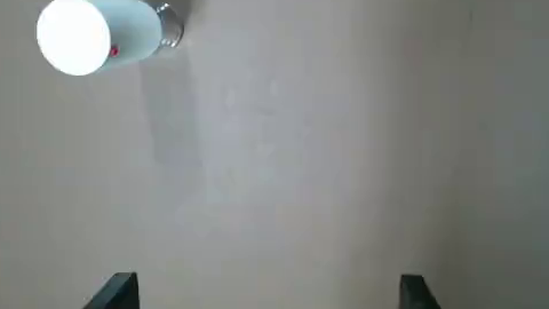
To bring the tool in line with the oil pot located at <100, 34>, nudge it left.
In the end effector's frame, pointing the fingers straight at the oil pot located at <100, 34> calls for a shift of 6 in to the left and 4 in up.
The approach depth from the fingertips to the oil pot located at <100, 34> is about 8 in.
